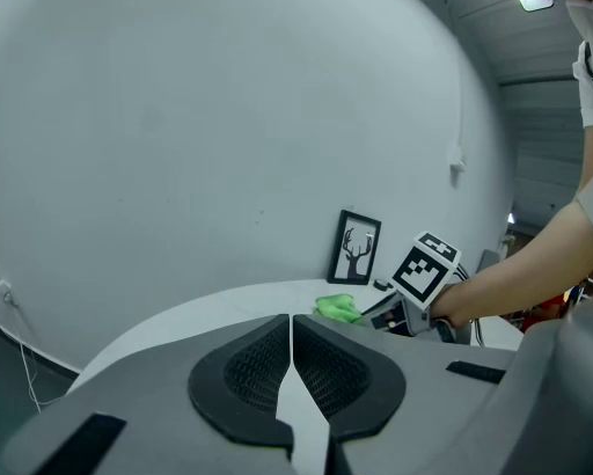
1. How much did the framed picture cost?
Can't tell from the photo.
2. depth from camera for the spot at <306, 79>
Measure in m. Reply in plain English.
It's about 0.343 m away.
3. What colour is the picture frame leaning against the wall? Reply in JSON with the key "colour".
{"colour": "black"}
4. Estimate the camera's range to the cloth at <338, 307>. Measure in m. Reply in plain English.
0.321 m or so.
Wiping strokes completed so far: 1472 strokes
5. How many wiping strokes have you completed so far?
1472 strokes
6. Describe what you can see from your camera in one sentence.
Beyond the gripper's dark jaws, a person's arm reaches over a white table by a pale wall, with a device bearing black-and-white square markers, a crumpled green item and a framed deer picture.
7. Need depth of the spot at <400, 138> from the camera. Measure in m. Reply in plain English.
I'd estimate 0.480 m.
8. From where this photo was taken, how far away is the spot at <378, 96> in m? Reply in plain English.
Roughly 0.413 m.
